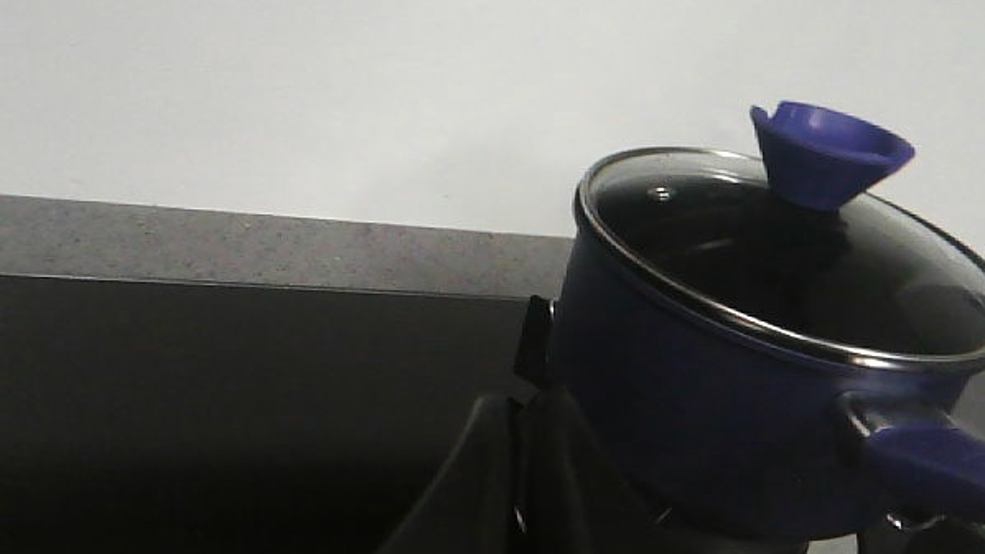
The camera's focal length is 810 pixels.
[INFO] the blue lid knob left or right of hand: right
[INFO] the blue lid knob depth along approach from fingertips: 176 mm
